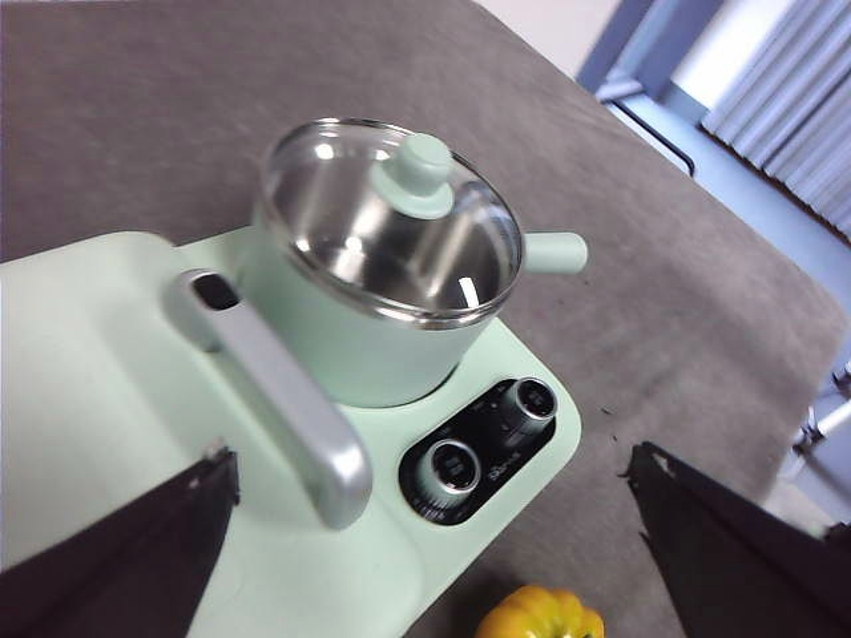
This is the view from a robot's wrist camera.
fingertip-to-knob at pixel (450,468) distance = 0.216 m
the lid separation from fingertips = 0.230 m
